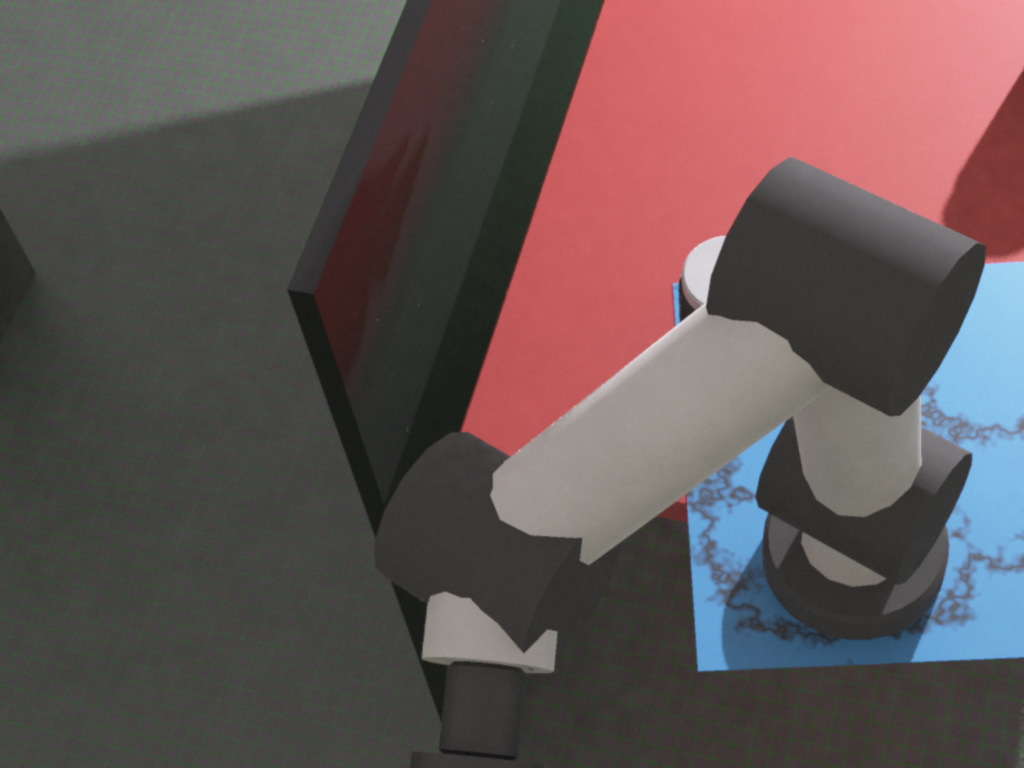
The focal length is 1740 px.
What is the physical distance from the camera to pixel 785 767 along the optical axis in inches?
78.38

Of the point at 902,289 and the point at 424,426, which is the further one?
the point at 424,426

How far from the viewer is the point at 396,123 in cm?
132.7

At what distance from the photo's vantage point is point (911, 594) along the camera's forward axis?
1247 millimetres

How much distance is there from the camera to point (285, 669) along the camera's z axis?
2.123m

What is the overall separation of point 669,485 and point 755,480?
0.393 m

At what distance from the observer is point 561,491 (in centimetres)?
98.3

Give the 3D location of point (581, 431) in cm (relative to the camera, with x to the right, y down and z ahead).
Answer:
(3.9, 2.7, 98.0)

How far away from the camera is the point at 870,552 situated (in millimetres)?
1166

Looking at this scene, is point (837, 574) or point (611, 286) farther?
point (611, 286)

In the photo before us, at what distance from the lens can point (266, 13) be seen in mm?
2748

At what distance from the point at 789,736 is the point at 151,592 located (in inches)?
32.04

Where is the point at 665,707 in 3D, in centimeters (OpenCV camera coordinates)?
(18.1, 38.1, 204.5)

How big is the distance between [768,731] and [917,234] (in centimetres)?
122.8

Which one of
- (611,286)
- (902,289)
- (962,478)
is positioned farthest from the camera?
(611,286)

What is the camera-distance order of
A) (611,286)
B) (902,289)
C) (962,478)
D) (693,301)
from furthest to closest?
1. (611,286)
2. (693,301)
3. (962,478)
4. (902,289)

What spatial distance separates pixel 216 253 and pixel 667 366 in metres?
1.632

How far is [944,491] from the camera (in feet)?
3.813

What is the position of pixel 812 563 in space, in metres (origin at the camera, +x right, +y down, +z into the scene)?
(0.219, 0.131, 1.265)

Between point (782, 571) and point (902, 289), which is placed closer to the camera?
point (902, 289)

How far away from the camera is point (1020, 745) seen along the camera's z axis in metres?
1.977

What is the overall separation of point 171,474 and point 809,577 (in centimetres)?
122.8

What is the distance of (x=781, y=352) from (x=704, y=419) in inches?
2.29
